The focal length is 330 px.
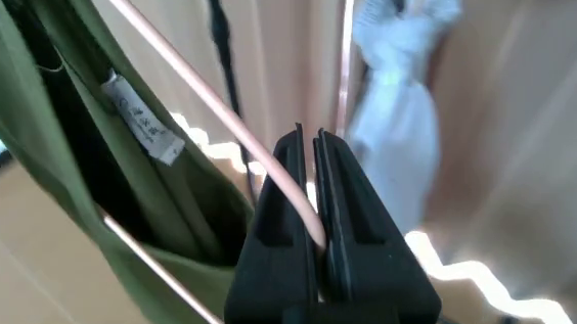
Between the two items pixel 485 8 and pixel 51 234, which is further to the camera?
pixel 51 234

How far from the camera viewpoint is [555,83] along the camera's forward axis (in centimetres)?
49.6

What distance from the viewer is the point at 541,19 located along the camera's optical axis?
44.2 centimetres

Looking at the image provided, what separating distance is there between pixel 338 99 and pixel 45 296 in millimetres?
1180

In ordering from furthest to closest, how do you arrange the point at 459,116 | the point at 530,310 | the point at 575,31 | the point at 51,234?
1. the point at 51,234
2. the point at 530,310
3. the point at 459,116
4. the point at 575,31

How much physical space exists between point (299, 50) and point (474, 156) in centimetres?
42.0

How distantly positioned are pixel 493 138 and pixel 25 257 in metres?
1.54

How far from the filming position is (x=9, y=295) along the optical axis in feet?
3.73

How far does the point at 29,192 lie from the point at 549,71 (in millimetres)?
1763

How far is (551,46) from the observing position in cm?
46.1

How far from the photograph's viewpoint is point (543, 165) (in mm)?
617

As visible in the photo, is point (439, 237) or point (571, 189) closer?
point (571, 189)

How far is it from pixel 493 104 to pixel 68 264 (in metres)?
1.39

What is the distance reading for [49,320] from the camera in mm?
1083

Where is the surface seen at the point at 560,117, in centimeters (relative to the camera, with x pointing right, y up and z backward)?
(43.5, 7.2, -53.1)

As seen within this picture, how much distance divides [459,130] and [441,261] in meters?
0.55

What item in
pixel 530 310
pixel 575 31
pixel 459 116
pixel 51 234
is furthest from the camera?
pixel 51 234

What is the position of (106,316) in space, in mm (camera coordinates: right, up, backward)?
(-593, -504, -1082)

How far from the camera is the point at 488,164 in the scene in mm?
677

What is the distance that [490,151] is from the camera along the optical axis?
651 millimetres

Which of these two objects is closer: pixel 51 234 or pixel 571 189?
pixel 571 189

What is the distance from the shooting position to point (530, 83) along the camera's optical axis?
512 millimetres

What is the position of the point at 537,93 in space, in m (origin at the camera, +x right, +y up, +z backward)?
(0.391, 0.108, -0.520)
